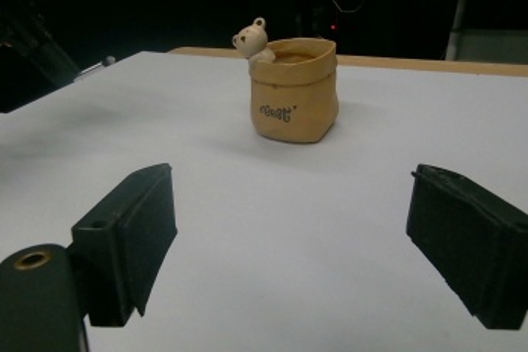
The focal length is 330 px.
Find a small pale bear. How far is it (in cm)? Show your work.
Location: (248, 40)
Opposite edges: (236, 47), (266, 39)
Span in the image = √((266 − 236)² + (47 − 39)²) = 31 px
Real span ≈ 2.6 cm
Distance from the camera = focal length × real span ÷ span in the image = 330 × 2.6 ÷ 31 = 27.7 cm
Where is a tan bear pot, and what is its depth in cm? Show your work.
Location: (292, 101)
Opposite edges: (252, 92), (335, 89)
Span in the image = √((335 − 252)² + (92 − 89)²) = 83 px
Real span ≈ 7.3 cm
Distance from the camera = focal length × real span ÷ span in the image = 330 × 7.3 ÷ 83 = 29.0 cm
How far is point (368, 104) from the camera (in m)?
0.35
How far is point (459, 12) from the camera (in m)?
1.39
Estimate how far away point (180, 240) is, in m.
0.23
